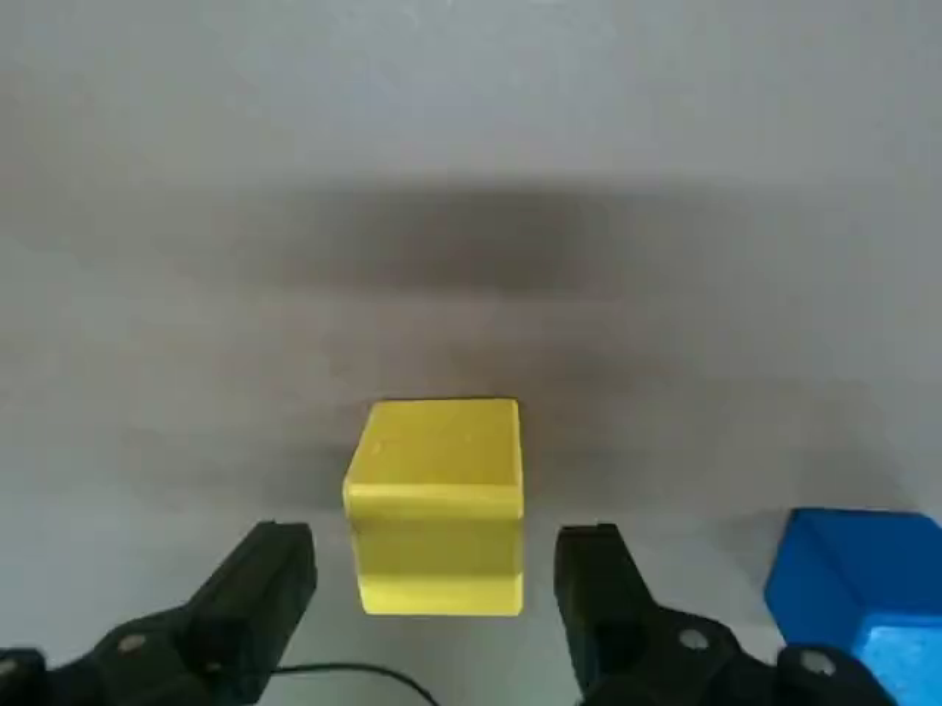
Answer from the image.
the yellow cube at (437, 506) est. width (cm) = 4.8
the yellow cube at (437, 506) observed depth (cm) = 15.2
